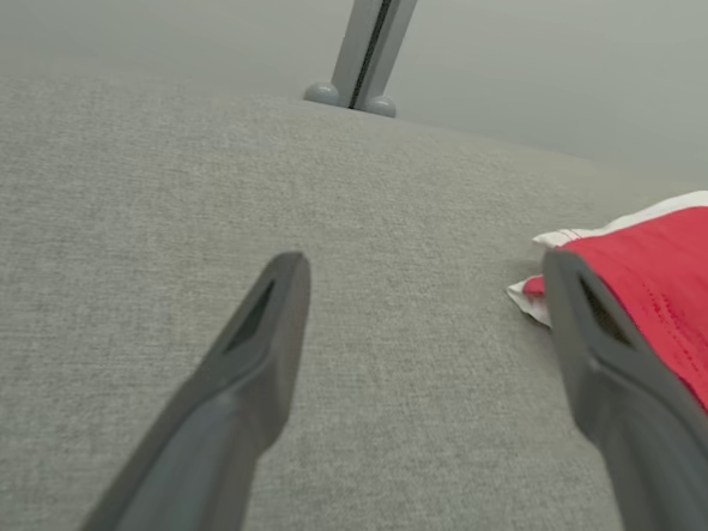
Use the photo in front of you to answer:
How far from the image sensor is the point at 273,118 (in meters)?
0.326

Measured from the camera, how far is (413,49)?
658 mm

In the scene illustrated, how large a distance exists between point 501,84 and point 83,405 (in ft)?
2.139

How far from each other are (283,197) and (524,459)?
14.2cm

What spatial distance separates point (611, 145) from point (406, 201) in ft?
2.064

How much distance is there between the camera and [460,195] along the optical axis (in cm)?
30.5

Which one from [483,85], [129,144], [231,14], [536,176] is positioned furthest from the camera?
[483,85]

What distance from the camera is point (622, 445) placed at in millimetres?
71

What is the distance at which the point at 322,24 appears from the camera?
0.623 metres

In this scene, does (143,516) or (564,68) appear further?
(564,68)

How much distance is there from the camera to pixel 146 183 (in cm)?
23.7

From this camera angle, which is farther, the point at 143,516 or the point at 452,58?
the point at 452,58

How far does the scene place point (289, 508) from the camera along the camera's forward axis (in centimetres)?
15.3

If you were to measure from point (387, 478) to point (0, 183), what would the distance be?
163 mm

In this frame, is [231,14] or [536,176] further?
[231,14]

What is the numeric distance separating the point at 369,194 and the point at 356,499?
15.1 centimetres

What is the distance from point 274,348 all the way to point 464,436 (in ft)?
0.376

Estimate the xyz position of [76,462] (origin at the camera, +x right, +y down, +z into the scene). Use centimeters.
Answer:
(-6.4, 4.6, 14.9)

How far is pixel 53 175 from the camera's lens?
0.225 m

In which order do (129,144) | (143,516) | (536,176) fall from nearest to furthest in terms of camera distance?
1. (143,516)
2. (129,144)
3. (536,176)

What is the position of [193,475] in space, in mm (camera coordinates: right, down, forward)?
(-18, 24, 71)

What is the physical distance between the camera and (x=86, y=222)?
210 millimetres

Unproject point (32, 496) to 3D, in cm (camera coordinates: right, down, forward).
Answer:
(-7.0, 5.1, 14.1)
